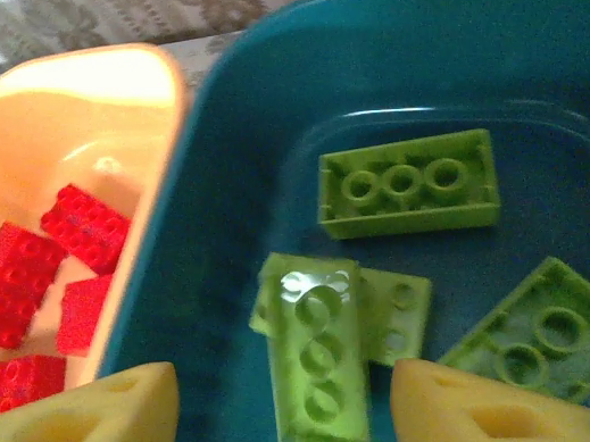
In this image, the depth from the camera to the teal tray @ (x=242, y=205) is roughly 19.2 cm.
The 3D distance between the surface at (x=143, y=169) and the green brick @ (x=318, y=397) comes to 16.7 cm.
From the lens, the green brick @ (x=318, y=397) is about 14.8 cm away.
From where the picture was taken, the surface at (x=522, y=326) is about 14.2 cm away.
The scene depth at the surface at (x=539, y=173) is 17.4 cm.
